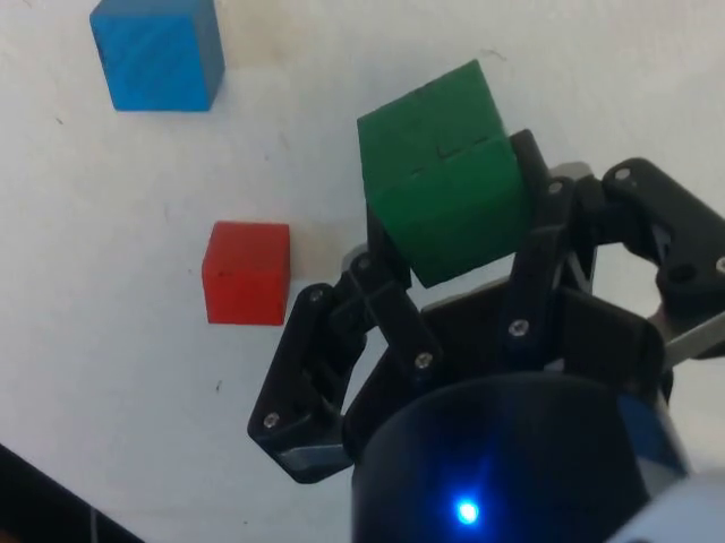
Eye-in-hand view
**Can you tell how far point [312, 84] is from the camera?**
Its depth is about 39.5 centimeters.

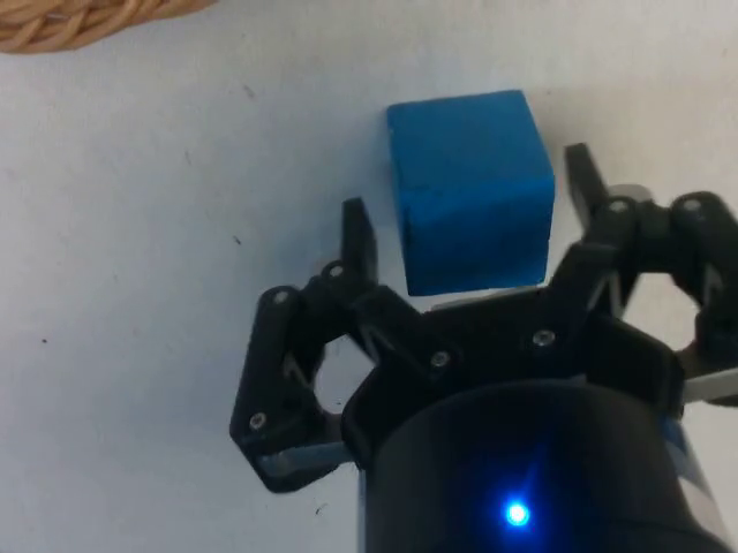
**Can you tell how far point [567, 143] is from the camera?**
Its depth is about 26.6 centimeters.

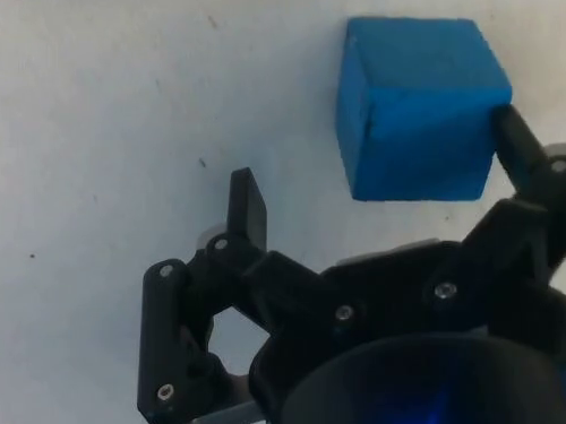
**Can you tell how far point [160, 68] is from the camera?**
Its depth is about 28.1 centimeters.

